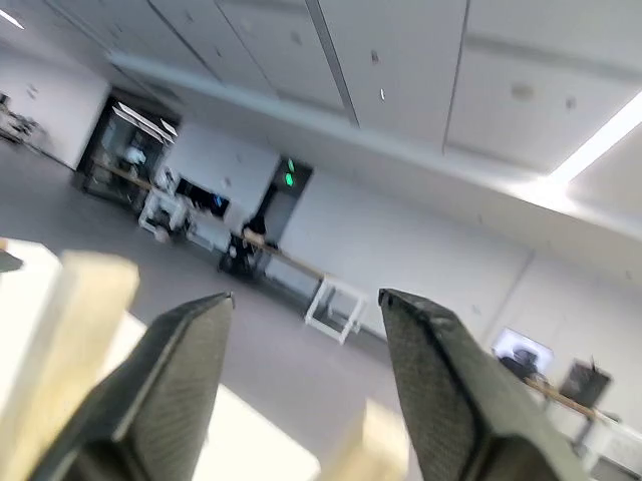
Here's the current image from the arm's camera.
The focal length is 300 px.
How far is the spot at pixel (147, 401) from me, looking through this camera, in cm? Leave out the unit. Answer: 5.5
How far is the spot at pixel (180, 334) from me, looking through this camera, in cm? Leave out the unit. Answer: 6.9
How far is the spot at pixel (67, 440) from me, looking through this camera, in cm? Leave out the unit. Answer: 4.8
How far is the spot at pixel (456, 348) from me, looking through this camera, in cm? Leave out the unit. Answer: 6.3
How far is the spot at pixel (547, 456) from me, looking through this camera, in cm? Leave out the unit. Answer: 4.4
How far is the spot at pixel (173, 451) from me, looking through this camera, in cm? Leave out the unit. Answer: 6.2
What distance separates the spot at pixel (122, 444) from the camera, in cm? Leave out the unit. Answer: 4.9
